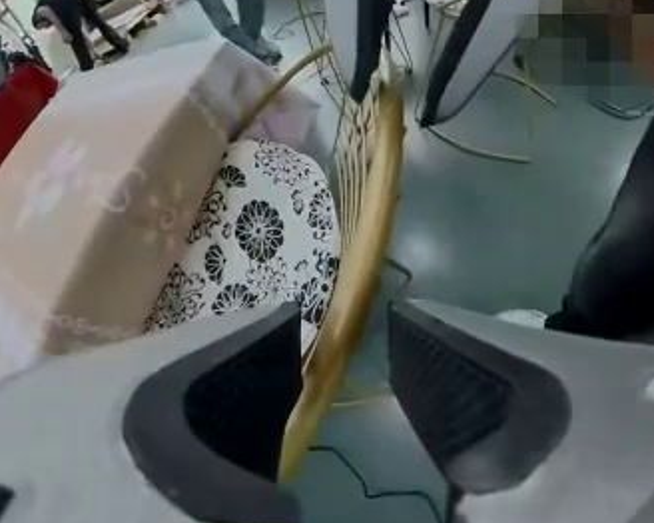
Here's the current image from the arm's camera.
Say the depth of the spot at x=465, y=90. (Unit: centimetres) Answer in a sentence. The spot at x=465, y=90 sits about 11.2 cm away.
Could you work out the distance between the spot at x=627, y=92 and the spot at x=465, y=90 in centimetres? Tell me briefly. Somewhere around 139.2 cm.
Which is closer: the spot at x=144, y=72, the spot at x=533, y=54? Tell me briefly. The spot at x=144, y=72.
Find the depth of the spot at x=509, y=84. (Unit: centimetres) Tell me briefly. Approximately 93.4 cm.
depth of the spot at x=627, y=92
(Unit: centimetres) Answer in a sentence. That's 73.6 cm.
I want to know how far the spot at x=501, y=100 is from the camera. (Unit: centimetres) Answer in a sentence. It's about 92.9 cm away.
Find out if the spot at x=425, y=232 is farther than 120 cm from the camera
(yes/no) No
